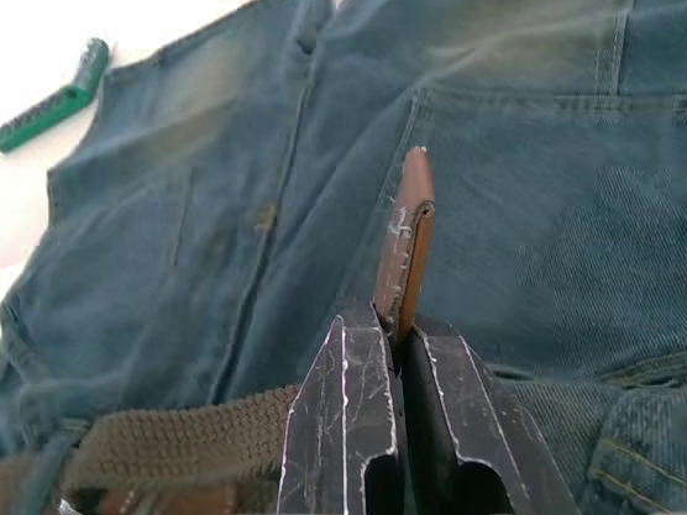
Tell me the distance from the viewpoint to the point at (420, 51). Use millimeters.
approx. 285 mm
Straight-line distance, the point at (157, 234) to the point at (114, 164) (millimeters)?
approx. 118 mm
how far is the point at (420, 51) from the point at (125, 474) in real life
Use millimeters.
approx. 261 mm
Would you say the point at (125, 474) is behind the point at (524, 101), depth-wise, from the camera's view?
no
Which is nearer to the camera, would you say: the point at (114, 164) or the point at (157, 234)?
the point at (157, 234)
